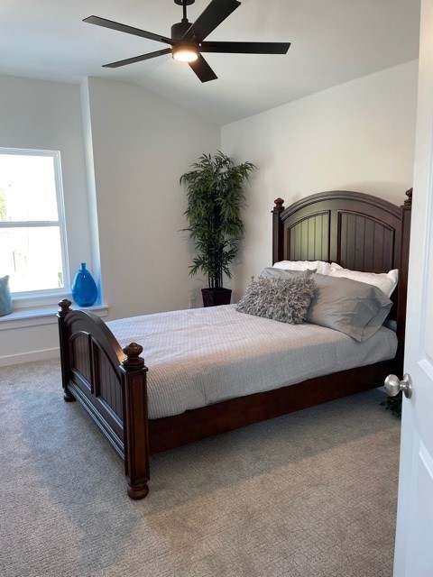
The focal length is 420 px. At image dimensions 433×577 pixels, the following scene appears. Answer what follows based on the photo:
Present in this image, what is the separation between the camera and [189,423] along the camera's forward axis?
2.32 m

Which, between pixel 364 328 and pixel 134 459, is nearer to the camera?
pixel 134 459

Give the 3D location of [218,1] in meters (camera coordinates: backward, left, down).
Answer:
(-1.92, -0.01, -1.31)

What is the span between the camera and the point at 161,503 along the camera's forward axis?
7.00 feet

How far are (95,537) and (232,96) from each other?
396 centimetres

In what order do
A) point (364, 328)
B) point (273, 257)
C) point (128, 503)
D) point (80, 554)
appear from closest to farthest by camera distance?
point (80, 554), point (128, 503), point (364, 328), point (273, 257)

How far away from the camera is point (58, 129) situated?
4477mm

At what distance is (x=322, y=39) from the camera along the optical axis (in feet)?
9.98

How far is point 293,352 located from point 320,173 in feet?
6.41

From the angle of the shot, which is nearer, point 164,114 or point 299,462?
point 299,462

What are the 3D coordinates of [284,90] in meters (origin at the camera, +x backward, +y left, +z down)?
(-3.91, -0.63, -1.84)

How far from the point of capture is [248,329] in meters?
2.98

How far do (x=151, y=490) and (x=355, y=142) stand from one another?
3017mm

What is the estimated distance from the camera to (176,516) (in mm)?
2033

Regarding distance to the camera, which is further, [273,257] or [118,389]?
[273,257]

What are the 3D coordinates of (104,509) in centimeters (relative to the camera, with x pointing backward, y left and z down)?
(-209, 56, 109)

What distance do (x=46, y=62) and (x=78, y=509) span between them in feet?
12.2

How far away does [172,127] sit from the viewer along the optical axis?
484cm

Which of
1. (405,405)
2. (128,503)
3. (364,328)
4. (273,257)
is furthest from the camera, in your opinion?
(273,257)

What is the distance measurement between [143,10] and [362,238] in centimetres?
232

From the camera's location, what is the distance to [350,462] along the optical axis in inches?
96.8

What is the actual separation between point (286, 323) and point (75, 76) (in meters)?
3.29

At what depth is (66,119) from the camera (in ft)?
14.8
